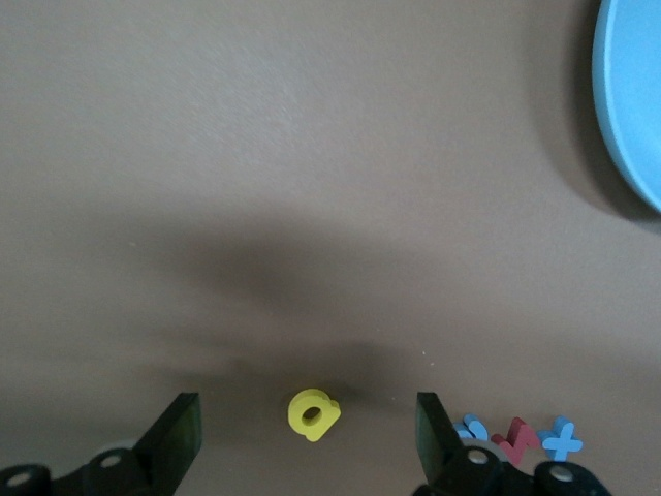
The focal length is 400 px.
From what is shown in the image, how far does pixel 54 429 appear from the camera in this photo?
0.20 meters

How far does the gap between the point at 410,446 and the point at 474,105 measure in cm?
19.8

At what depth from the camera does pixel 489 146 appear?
21.2 centimetres

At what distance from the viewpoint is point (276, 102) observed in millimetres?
188

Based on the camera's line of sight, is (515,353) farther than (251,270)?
Yes

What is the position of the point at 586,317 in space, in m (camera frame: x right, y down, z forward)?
(0.156, 0.040, 0.246)

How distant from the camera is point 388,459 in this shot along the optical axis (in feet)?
0.78

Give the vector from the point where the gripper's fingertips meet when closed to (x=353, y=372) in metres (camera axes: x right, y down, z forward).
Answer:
(0.022, 0.005, 0.058)

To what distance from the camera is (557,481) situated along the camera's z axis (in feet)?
0.31

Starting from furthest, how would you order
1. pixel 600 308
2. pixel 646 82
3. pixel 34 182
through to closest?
pixel 600 308, pixel 646 82, pixel 34 182

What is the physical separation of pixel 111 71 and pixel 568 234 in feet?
0.82

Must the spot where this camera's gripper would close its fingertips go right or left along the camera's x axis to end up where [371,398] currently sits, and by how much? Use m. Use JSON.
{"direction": "right", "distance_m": 0.032}

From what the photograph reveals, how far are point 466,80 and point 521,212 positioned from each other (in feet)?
0.26

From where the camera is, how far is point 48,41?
16.7 centimetres

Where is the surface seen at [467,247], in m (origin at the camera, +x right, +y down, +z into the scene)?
(0.074, -0.003, 0.221)

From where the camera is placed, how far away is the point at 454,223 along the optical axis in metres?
0.22

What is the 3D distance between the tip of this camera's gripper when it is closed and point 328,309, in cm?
5.9

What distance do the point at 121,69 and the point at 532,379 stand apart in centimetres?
27.9

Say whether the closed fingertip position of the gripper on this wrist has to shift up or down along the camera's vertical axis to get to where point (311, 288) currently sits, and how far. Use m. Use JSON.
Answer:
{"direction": "up", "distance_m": 0.043}

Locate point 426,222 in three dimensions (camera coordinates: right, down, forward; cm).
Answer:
(4.9, -1.6, 21.4)

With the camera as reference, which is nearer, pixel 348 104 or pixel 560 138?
pixel 348 104

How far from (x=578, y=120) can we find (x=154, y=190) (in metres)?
0.23

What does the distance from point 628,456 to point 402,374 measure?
0.19m

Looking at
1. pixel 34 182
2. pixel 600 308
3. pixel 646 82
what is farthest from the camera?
pixel 600 308

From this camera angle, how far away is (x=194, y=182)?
188 millimetres

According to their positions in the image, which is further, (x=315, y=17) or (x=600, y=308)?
(x=600, y=308)

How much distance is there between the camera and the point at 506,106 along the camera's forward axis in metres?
0.21
